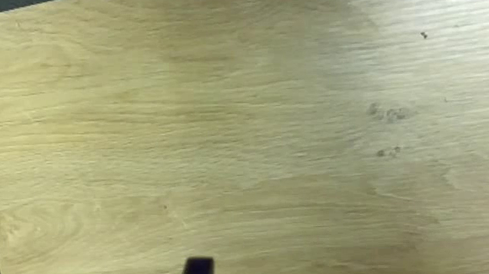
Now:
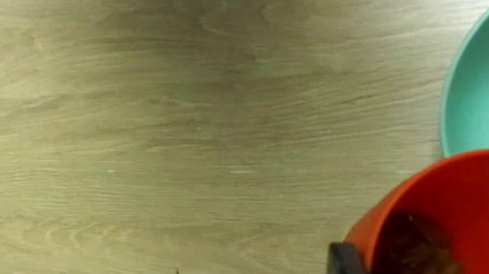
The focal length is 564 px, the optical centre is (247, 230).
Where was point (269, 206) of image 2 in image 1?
out of view
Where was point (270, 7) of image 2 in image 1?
[454, 171]
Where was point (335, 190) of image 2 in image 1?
out of view
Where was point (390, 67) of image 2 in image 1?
out of view
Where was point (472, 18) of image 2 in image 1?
out of view
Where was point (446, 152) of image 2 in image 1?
out of view
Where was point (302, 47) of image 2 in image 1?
out of view
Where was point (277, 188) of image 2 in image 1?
out of view
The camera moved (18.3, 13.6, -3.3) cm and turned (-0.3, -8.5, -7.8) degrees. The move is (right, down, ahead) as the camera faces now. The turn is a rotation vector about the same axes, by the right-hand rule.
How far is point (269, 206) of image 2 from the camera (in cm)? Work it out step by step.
Match in image 1: out of view, so can't triangulate
Depth by eye ~ 42.1 cm
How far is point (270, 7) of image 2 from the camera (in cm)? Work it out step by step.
Match in image 1: (454, 171)
Lens distortion: small
Without the rotation = (454, 171) rotated by (0.3, 8.5, 7.8) degrees = (562, 200)
Shift in x = 562 - 270 = 292 px
Pixels from centre = 562 - 247 = 315 px
Depth = (focal length * move right - pixels from centre * move ahead) / shift = (564 * 18.3 - 315 * (-3.3)) / 292 = (10321.2 - (-1039.5)) / 292 = 11360.7 / 292 = 38.9 cm
